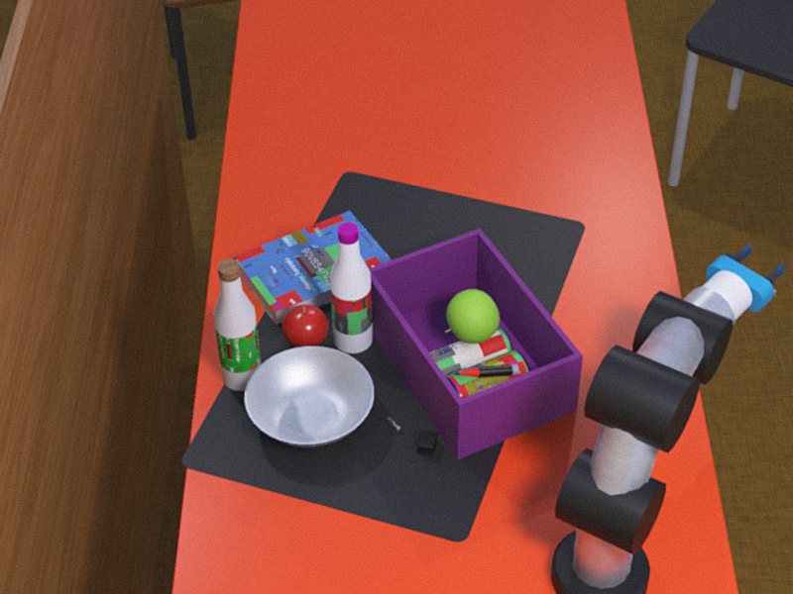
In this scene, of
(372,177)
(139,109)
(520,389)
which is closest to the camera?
(520,389)

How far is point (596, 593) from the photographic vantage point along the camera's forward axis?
6.516 ft

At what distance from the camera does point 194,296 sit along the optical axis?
3753 mm

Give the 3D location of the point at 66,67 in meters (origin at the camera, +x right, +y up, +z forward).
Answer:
(-0.517, 0.360, 2.396)

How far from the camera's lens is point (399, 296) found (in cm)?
235.6

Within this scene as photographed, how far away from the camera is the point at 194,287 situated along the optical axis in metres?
3.775

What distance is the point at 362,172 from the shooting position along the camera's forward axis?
263.3cm

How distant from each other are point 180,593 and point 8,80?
724mm

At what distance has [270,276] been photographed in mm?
2414

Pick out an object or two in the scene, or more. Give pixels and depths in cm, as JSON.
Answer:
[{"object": "bottle", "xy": [235, 329], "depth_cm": 218.9}]

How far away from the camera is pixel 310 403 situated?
226.0cm

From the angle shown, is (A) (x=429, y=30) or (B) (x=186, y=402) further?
(B) (x=186, y=402)

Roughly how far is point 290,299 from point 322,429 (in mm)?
249

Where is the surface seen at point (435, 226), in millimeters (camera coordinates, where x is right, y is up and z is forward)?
(65, 118, 2535)

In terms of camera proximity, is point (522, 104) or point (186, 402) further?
point (186, 402)

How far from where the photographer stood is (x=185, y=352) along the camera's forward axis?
362.1 centimetres

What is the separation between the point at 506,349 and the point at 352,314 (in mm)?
236

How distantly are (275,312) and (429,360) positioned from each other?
0.314 m
